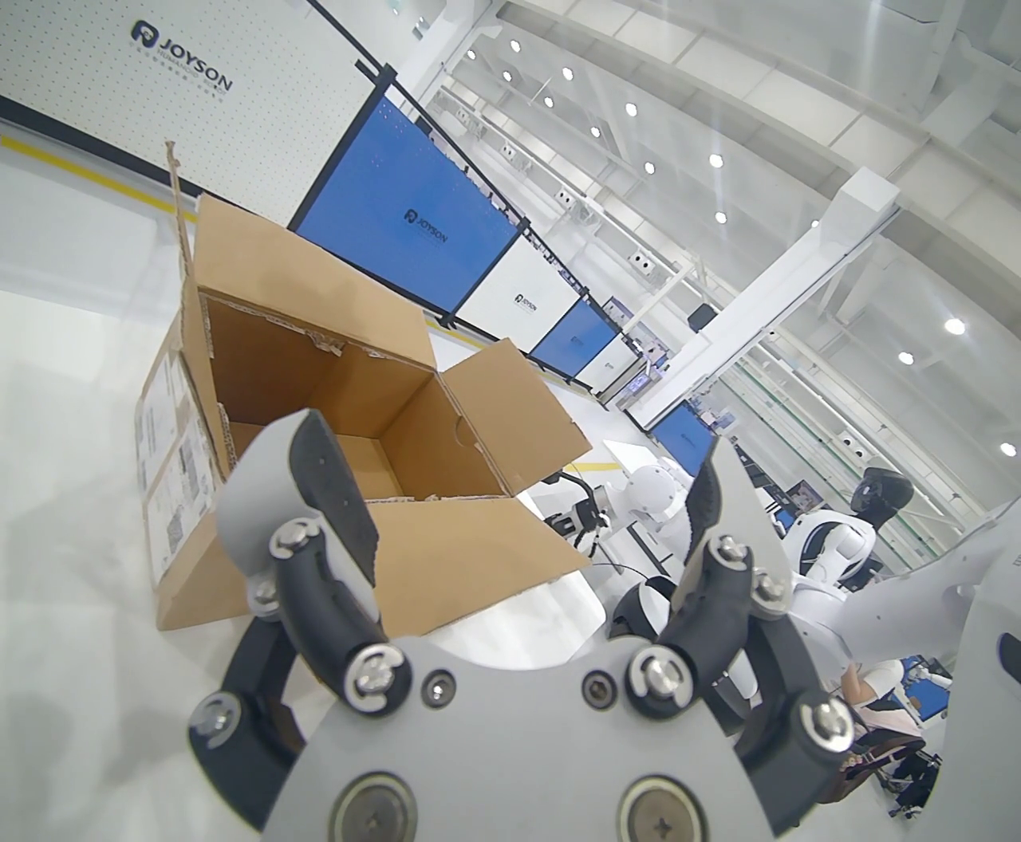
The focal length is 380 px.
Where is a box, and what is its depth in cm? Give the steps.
Location: (277, 328)
Edges: (137, 411), (574, 424)
Size in the image = √((574 - 137)² + (424 - 411)²) = 437 px
Physical size ≈ 46.9 cm
Depth = focal length · physical size / size in the image = 380 · 46.9 / 437 = 40.8 cm
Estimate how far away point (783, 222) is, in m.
5.432
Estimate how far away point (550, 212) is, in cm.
683.4
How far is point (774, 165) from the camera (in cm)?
508.1
